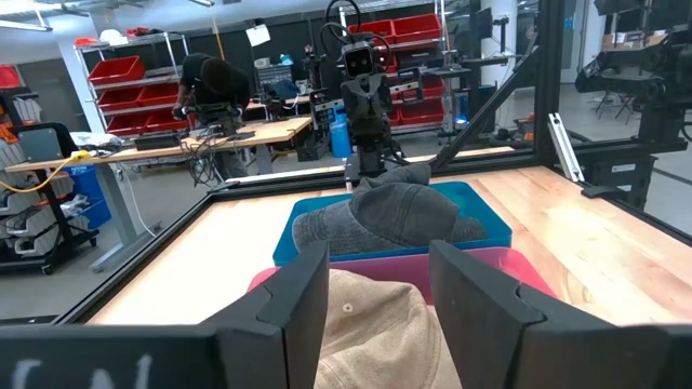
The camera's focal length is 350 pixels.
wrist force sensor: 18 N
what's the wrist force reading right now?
The wrist force sensor reads 18 N.
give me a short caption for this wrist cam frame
Gripper over a robot workcell table
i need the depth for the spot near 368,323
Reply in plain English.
About 0.29 metres from the camera.
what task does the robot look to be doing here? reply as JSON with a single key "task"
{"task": "handling or sorting cloth items with bins on a table"}
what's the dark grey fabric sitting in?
in the blue bin
